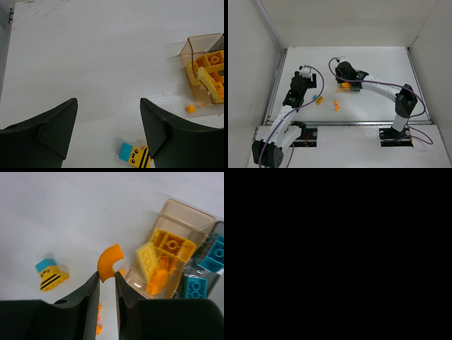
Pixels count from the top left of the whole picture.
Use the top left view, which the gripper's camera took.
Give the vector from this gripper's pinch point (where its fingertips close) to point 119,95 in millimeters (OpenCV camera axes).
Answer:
(23, 7, 192)

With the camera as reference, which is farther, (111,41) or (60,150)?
(111,41)

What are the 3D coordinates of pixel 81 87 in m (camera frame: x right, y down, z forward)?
(-0.081, 0.005, 0.355)

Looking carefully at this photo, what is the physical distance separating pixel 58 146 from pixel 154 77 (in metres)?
0.298

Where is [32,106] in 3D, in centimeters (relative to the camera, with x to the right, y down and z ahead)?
(-20.5, 5.3, 34.7)

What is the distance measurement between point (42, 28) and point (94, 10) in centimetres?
17.5

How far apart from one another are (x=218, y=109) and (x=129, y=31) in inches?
12.03

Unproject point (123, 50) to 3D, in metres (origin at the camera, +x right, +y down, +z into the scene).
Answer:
(0.031, -0.100, 0.386)

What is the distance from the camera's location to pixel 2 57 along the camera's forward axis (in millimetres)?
408

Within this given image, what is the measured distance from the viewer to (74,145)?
0.307 meters

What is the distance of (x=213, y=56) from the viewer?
0.298 m

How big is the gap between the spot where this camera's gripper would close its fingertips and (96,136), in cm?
19.2

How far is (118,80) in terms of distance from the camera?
1.166 ft

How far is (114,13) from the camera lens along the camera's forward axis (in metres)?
0.438

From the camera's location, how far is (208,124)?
30.4 cm

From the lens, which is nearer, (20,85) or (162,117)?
(162,117)

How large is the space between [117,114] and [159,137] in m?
0.241

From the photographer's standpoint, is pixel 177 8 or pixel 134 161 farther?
pixel 177 8

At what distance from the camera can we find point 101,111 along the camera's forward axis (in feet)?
1.084

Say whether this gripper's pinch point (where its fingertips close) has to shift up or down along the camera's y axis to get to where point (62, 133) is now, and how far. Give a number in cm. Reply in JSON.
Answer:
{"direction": "down", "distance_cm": 2.1}

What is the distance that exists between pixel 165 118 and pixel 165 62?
0.310 m

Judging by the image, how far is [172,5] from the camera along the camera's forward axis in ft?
1.424

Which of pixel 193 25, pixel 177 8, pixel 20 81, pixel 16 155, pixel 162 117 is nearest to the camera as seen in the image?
pixel 16 155

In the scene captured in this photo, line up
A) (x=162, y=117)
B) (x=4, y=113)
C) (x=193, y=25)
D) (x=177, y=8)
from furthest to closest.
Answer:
(x=177, y=8) → (x=193, y=25) → (x=4, y=113) → (x=162, y=117)

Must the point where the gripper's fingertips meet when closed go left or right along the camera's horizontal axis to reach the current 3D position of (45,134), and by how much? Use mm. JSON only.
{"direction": "left", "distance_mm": 35}

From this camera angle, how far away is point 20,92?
363 mm

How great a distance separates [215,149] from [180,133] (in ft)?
0.052
